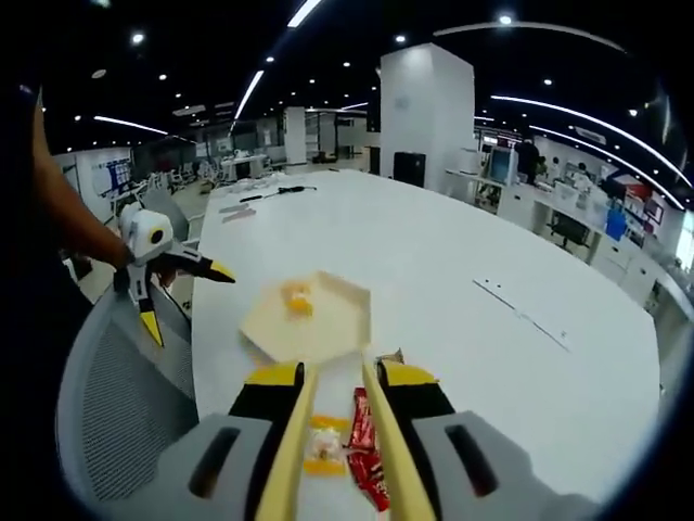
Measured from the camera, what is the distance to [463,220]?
0.80m

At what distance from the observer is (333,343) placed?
32.9cm

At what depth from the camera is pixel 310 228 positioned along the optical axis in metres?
0.72

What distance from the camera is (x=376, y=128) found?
3220 mm

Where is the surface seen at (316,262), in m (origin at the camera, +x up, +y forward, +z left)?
(0.003, 0.544, 0.065)

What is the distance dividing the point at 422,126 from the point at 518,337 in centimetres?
296.7

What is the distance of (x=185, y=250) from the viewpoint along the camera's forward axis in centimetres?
32.0

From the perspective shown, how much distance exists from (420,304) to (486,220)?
0.68 metres

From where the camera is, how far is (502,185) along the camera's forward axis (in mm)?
1817

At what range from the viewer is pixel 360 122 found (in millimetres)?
5596

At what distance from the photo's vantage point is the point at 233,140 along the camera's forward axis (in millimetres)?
5410

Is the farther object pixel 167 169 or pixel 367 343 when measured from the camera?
pixel 167 169

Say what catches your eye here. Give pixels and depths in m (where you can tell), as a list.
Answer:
- tray (326, 327): 0.358 m
- chair (120, 402)
- yellow candy (324, 445): 0.187 m

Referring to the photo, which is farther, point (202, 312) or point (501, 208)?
point (501, 208)

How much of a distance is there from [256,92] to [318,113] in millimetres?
1960

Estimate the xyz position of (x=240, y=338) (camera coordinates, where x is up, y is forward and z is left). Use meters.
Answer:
(-0.123, 0.335, 0.170)

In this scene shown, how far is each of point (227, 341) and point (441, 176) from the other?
309.2cm

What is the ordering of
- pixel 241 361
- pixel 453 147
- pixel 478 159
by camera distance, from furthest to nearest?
pixel 453 147 > pixel 478 159 > pixel 241 361
